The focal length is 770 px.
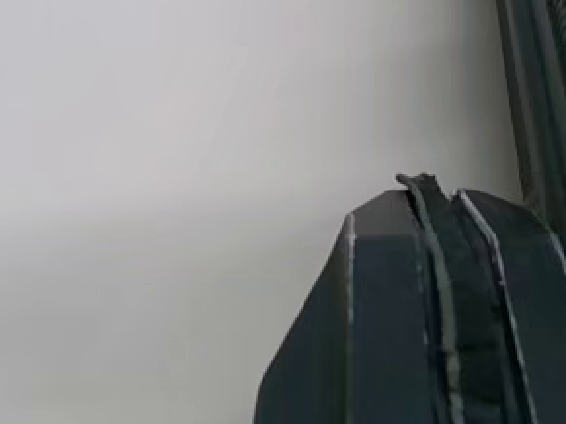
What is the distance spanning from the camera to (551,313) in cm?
6.1

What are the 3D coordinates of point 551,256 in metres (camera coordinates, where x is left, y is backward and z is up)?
(-0.023, -0.065, -0.004)

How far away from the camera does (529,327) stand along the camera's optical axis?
0.196 ft

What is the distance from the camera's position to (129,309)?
11.5cm

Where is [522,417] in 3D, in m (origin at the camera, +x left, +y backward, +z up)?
(-0.018, -0.056, -0.016)

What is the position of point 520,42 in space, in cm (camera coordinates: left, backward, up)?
(-3.4, -10.7, 2.4)

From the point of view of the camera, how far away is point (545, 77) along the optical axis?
0.099m

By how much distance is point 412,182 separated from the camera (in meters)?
0.079

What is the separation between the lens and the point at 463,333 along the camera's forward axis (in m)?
0.061

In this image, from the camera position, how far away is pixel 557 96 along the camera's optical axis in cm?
9.5

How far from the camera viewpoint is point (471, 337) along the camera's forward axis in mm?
61

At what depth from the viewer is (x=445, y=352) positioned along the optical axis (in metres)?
0.060
